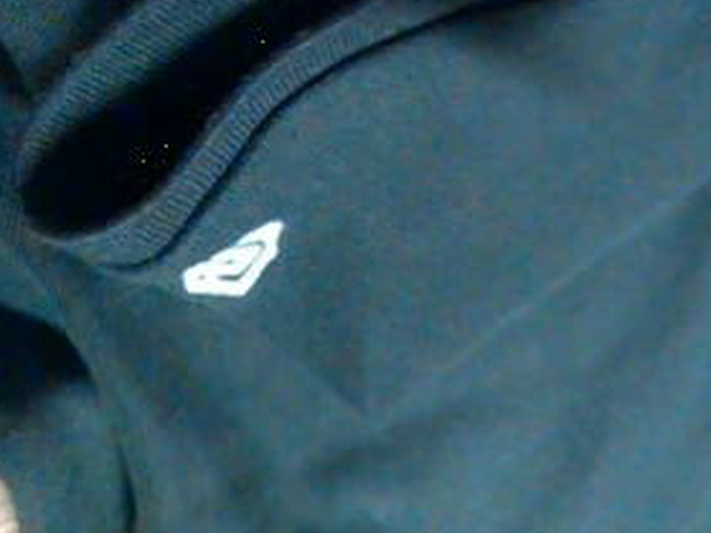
Query: between the surface at (199, 148) and the surface at (313, 488) which is further from camera
Result: The surface at (313, 488)
Query: The surface at (674, 143): less than 14 inches from camera?
Result: Yes
Query: Guess how far the surface at (653, 531) is from the lens. Measure in inches.
Result: 8.9 inches
Query: Estimate how far from the lens the surface at (366, 176) is. Measure in inches.
Result: 6.1 inches
Query: What distance is the surface at (260, 178) from the camera at? Measure in inches.
Result: 5.8 inches
